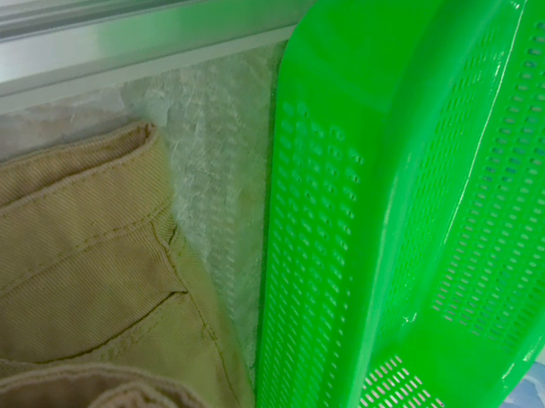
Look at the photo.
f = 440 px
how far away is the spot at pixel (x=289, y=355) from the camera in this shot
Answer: About 24.9cm from the camera.
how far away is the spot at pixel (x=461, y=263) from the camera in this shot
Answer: About 40.1cm from the camera.
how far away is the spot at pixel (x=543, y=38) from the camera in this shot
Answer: About 30.7cm from the camera.
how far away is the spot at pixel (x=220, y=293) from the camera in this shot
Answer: About 25.1cm from the camera.
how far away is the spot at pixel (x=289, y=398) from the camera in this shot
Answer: About 26.3cm from the camera.
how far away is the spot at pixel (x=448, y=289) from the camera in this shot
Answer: About 41.7cm from the camera.
